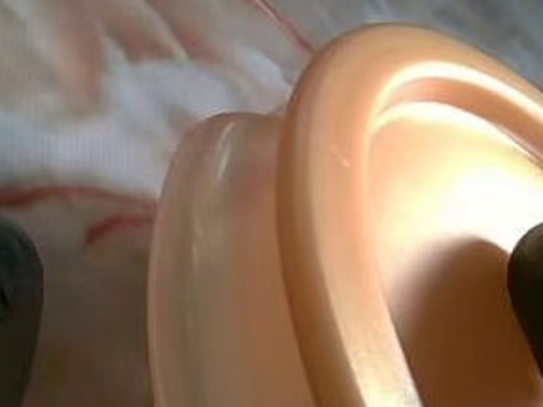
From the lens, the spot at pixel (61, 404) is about 0.115 m away.
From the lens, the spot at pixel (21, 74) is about 0.155 m away.
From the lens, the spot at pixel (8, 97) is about 0.149 m away.
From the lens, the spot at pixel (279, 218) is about 0.083 m away.
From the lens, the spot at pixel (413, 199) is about 0.116 m away.
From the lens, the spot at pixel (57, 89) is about 0.159 m away.
